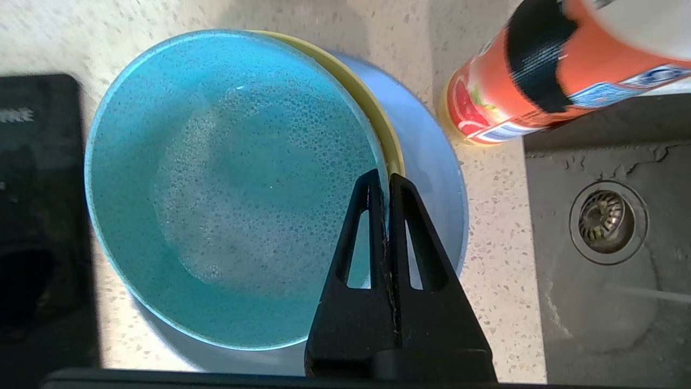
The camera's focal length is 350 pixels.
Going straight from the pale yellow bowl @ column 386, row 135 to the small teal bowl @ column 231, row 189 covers 0.090 m.
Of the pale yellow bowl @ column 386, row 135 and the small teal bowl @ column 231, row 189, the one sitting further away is the small teal bowl.
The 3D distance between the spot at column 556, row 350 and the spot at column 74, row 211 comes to 0.572 m.
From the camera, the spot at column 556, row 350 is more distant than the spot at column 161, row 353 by 0.281 m.
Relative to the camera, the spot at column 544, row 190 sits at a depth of 0.493 m.
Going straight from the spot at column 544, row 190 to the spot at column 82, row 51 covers 0.525 m.
